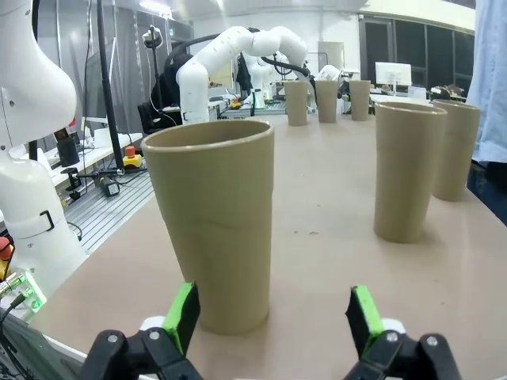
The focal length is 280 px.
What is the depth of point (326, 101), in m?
0.98
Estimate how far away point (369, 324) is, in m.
0.09
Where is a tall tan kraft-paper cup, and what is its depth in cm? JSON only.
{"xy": [210, 169], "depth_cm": 15.0}
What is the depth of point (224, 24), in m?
5.39
